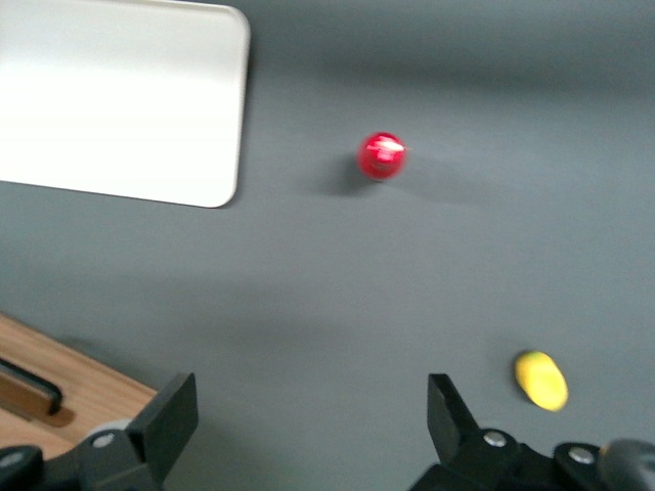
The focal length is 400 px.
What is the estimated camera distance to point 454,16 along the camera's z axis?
51.9cm

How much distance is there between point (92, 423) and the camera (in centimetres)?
51.3

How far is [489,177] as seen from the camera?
54.4cm

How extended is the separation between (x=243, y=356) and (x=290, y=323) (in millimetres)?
91

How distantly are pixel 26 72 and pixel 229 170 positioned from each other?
0.32 m

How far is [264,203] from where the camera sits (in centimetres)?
56.8

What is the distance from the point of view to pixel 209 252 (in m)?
0.58

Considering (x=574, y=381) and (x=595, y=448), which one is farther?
(x=574, y=381)

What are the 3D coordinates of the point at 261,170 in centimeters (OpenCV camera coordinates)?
(-10.1, -10.8, 56.2)

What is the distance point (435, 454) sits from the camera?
23.84 inches

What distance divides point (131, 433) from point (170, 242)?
51.8 cm

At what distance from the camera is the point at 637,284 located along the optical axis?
553 millimetres

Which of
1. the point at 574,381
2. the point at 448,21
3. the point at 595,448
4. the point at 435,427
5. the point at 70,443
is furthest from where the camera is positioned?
the point at 574,381

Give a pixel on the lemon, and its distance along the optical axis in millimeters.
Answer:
[541, 380], 539 millimeters

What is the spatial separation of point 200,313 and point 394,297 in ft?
0.96

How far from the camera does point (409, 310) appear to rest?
57.7cm

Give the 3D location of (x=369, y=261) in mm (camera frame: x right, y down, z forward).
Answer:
(54, 22, 570)

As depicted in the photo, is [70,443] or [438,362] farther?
[438,362]
